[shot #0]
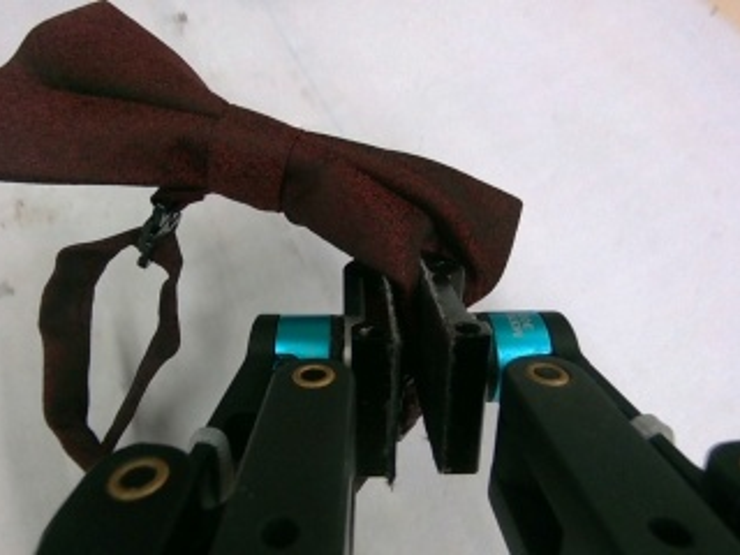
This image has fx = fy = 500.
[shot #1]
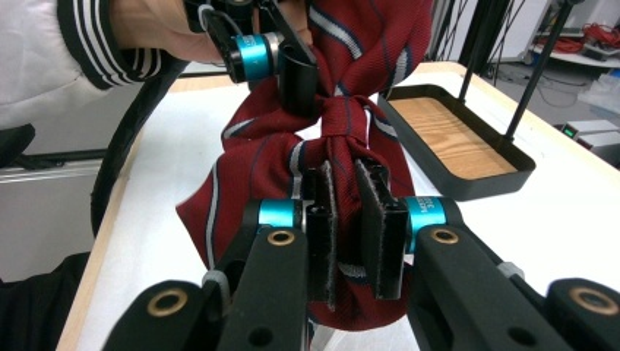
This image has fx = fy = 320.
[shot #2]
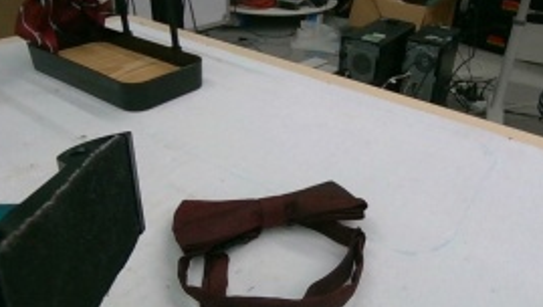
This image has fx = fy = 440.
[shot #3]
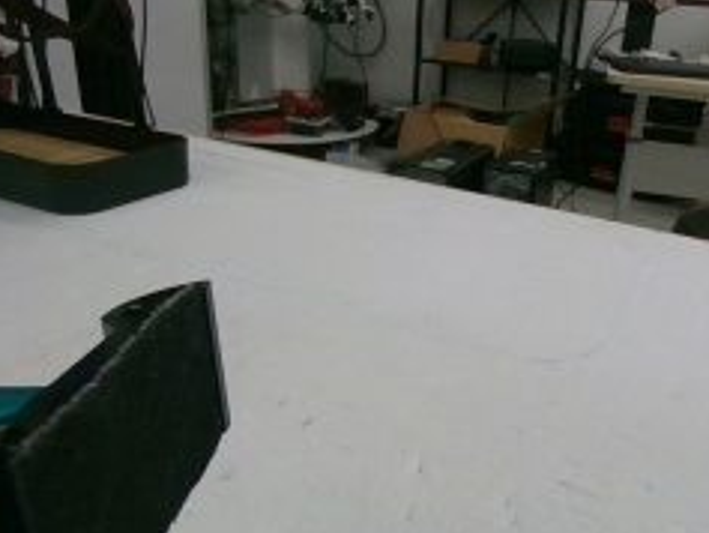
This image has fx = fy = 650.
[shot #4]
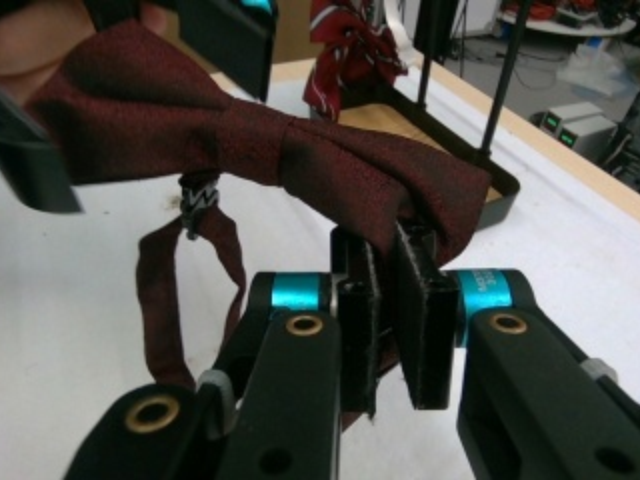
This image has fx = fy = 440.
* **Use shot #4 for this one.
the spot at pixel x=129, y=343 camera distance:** 10.2 inches
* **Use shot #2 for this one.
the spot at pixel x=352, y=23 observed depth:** 106.4 inches
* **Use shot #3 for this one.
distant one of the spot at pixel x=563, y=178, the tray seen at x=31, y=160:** The spot at pixel x=563, y=178
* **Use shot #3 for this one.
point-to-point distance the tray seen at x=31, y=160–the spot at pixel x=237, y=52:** 114.8 inches
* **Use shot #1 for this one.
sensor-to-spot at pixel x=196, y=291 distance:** 2.2 inches
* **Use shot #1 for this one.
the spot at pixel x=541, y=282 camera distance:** 9.9 inches
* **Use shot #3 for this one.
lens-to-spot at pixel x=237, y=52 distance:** 123.5 inches
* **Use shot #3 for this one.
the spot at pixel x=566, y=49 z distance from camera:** 116.2 inches
